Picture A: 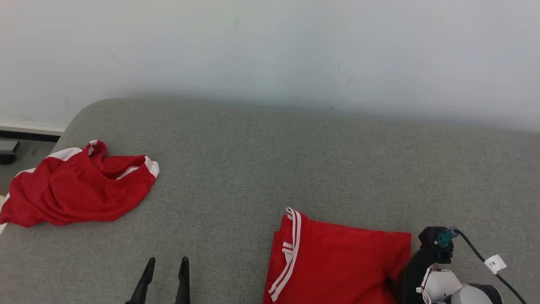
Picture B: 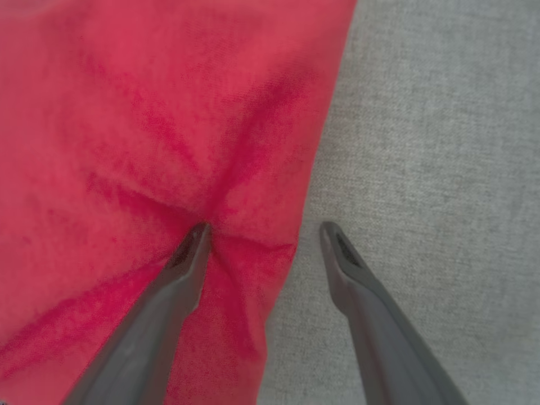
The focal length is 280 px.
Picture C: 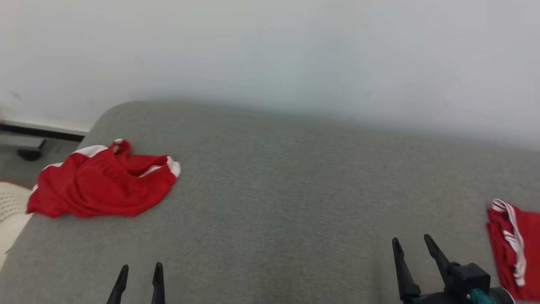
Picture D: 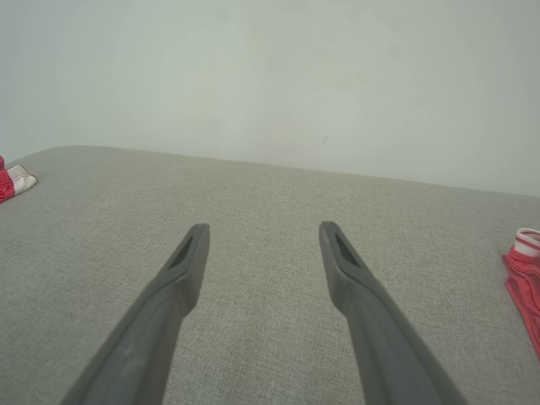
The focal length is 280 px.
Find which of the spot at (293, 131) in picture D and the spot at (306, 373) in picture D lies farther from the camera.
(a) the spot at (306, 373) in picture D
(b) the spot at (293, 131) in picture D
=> (b)
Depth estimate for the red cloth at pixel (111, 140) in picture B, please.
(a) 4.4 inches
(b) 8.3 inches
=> (a)
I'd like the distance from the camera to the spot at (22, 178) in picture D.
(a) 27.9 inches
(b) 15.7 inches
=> (b)
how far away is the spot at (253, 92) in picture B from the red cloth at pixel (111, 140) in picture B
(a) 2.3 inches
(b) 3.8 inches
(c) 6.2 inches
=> (a)
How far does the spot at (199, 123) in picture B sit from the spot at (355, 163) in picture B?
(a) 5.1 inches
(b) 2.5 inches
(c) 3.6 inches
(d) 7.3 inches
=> (b)
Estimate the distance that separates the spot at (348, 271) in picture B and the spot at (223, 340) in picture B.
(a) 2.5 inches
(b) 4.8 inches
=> (a)
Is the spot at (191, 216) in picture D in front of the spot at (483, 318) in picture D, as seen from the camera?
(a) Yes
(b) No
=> (b)
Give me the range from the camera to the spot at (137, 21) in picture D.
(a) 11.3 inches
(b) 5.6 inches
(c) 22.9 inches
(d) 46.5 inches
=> (c)
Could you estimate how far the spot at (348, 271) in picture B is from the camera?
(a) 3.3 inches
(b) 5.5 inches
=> (a)
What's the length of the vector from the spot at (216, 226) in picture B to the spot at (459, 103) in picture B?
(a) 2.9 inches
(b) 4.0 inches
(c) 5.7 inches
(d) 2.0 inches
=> (b)
